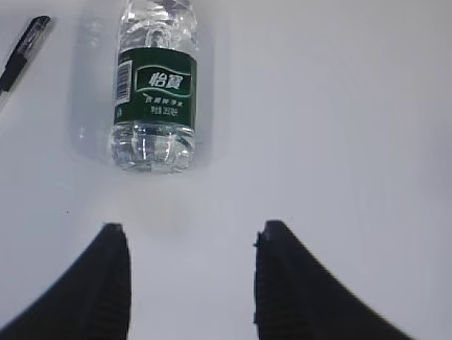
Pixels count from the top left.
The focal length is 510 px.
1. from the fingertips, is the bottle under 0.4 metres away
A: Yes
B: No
A
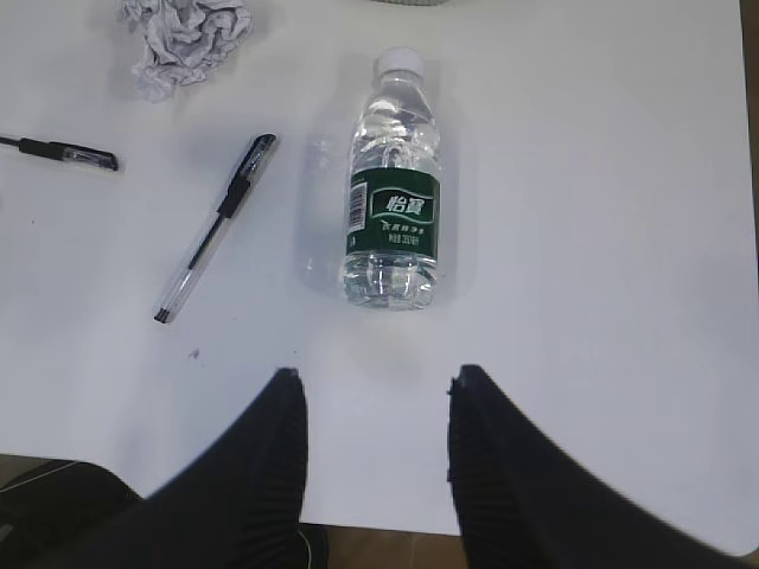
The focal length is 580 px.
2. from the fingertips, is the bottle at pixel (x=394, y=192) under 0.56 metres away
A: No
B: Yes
B
